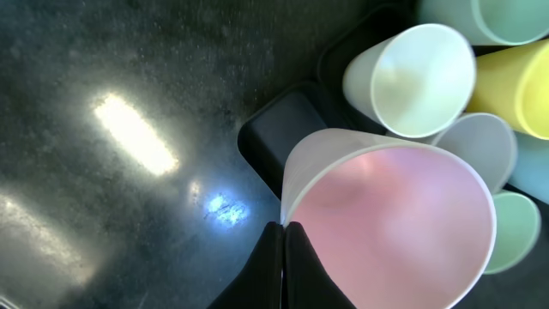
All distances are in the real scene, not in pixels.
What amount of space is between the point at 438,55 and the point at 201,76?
7.64 inches

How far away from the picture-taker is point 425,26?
18.4 centimetres

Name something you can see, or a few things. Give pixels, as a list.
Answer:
- white cup (410, 79)

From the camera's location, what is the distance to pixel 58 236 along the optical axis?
0.264 metres

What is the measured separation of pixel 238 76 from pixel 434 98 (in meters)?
0.166

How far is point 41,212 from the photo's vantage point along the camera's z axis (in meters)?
0.257

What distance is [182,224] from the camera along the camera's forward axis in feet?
0.921

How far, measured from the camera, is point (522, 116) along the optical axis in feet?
0.706

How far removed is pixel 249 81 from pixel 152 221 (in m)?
0.167

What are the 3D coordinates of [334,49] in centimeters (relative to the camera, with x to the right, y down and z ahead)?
(6.4, -10.3, 26.9)

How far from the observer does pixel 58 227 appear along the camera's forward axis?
10.32 inches

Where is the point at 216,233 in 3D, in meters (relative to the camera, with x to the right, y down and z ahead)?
(-0.054, 0.081, 0.289)

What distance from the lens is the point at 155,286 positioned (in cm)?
29.0

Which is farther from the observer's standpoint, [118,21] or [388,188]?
[118,21]

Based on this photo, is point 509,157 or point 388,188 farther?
point 509,157

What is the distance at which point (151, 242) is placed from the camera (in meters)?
0.280

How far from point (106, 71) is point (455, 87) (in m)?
0.284
